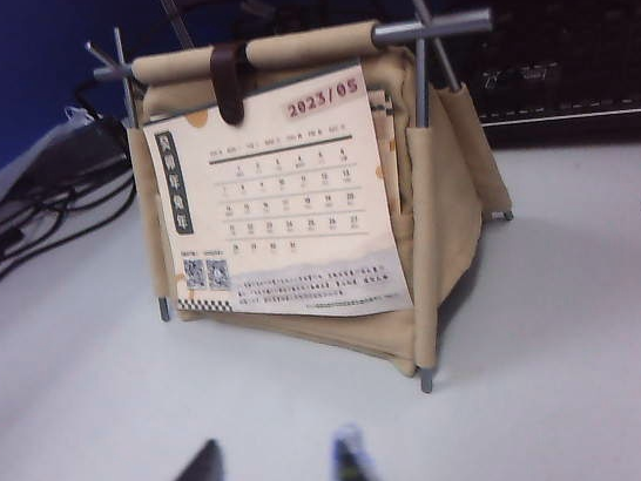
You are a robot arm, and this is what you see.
Quick check: how far is the calendar @ [309, 192] from the page @ [278, 209]?
(1) 3.0 inches (2) 0.8 inches (3) 1.6 inches
(2) 0.8 inches
Quick check: how far is pixel [211, 174] from pixel [390, 333]?
(1) 4.9 inches (2) 7.5 inches (3) 3.3 inches (4) 2.2 inches
(1) 4.9 inches
Quick check: how far is pixel [376, 364] from pixel [134, 251]?
(1) 4.8 inches (2) 10.1 inches
(2) 10.1 inches
Quick check: how far is pixel [268, 60] from pixel [44, 417]?
(1) 33.9 inches (2) 18.2 inches (3) 9.7 inches
(3) 9.7 inches
From this vantage point, how far off is the calendar @ [309, 192]?
(1) 10.0 inches (2) 3.0 inches (3) 5.4 inches (4) 1.6 inches
(1) 10.0 inches
